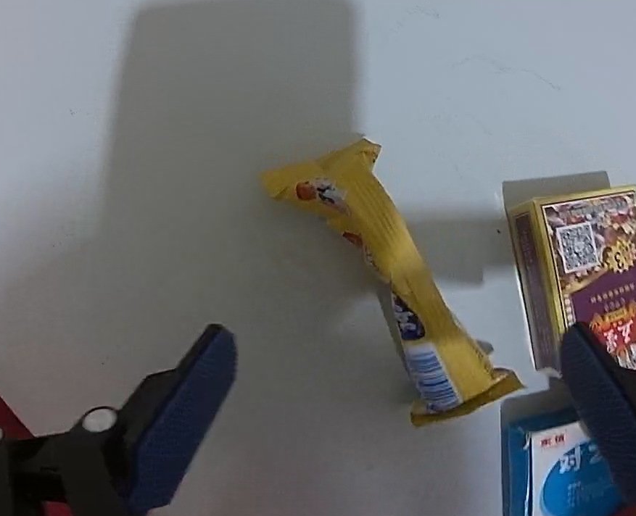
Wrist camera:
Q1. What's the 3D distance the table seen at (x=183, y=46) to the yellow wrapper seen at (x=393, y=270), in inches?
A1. 4.8 inches

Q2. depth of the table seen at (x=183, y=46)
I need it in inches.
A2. 6.4 inches

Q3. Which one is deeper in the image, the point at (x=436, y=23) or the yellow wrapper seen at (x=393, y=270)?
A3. The point at (x=436, y=23)

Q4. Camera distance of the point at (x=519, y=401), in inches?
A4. 6.3 inches

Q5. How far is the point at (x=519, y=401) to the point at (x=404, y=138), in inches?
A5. 4.5 inches

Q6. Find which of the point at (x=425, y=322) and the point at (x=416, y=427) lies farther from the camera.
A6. The point at (x=416, y=427)

